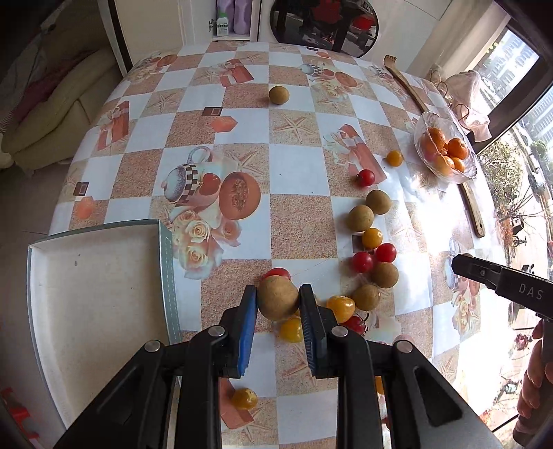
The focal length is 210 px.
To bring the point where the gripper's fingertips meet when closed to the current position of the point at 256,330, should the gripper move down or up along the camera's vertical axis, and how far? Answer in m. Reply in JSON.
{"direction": "down", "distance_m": 0.048}

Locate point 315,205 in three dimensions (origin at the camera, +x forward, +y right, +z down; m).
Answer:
(0.213, 0.037, -0.031)

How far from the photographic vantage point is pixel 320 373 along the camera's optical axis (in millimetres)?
62

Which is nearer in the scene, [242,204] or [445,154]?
[242,204]

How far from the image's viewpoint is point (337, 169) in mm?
230

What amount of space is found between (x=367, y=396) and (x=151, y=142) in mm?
299

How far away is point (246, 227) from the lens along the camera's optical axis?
0.650ft

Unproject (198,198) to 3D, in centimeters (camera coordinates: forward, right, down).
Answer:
(20.0, -8.0, -3.7)

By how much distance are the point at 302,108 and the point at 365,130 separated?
9.2 cm

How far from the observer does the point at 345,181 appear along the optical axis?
0.742ft

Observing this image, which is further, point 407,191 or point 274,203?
point 407,191

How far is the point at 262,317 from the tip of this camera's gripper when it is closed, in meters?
0.06

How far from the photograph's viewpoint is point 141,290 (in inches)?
6.48

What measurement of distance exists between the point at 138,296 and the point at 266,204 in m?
0.15

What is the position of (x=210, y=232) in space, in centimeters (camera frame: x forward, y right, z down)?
(19.3, -6.4, -0.3)

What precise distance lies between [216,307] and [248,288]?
7.9cm

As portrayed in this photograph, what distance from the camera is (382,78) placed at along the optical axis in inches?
12.64

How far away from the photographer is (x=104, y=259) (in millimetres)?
165

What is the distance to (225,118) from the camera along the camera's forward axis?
235 millimetres

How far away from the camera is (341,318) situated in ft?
0.54

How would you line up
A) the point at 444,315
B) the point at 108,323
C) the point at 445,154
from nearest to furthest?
the point at 108,323 → the point at 444,315 → the point at 445,154

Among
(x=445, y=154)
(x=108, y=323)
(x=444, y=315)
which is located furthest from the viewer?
(x=445, y=154)

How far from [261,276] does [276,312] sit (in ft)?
0.27

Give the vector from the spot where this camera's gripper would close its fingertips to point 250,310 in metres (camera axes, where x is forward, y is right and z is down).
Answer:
(-0.037, -0.013, 0.000)

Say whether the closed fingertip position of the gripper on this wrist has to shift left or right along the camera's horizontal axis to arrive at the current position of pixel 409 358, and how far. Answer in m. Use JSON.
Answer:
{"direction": "right", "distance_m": 0.044}

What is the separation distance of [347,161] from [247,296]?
203 millimetres

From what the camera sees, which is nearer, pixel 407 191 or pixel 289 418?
pixel 289 418
